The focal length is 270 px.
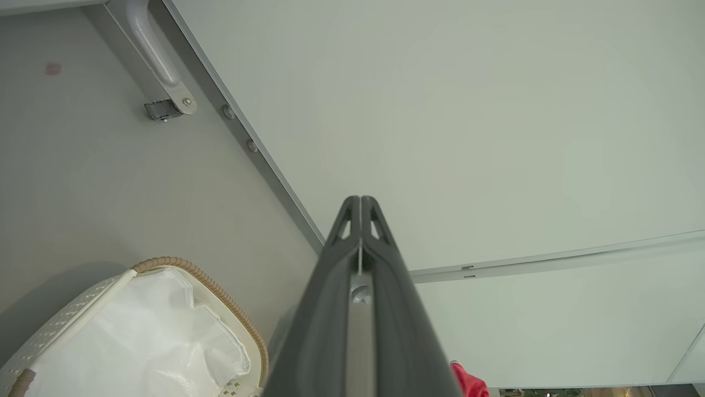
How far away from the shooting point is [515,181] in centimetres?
63.9

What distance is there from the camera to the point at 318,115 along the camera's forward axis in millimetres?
614

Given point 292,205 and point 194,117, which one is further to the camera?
point 292,205

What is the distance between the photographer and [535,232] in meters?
0.73

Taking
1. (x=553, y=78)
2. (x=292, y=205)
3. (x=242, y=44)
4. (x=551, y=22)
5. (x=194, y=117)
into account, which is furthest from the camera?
(x=292, y=205)

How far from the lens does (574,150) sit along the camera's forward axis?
0.56 meters

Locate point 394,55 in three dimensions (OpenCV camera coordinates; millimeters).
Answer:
(78, -258, 514)

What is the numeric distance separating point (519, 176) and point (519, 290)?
467 mm

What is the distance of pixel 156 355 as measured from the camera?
1.265ft

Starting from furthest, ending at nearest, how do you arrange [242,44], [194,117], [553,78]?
[194,117], [242,44], [553,78]

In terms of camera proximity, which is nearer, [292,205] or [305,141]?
[305,141]

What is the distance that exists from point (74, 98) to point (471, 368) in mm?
1644

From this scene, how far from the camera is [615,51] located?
43.8cm

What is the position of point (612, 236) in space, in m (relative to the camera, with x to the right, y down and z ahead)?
(0.687, 0.125, 0.688)

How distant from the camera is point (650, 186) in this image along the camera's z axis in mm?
579

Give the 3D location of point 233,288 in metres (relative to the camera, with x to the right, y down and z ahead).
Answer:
(-0.276, 0.227, 0.606)

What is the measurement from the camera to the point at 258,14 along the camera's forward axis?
1.658ft

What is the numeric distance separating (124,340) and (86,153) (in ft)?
0.96

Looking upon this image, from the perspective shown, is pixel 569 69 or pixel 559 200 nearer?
pixel 569 69

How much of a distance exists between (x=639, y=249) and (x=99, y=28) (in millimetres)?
1342

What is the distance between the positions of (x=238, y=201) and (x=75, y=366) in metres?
0.43

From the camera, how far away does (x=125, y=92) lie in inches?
18.82

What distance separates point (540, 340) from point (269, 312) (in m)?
1.04
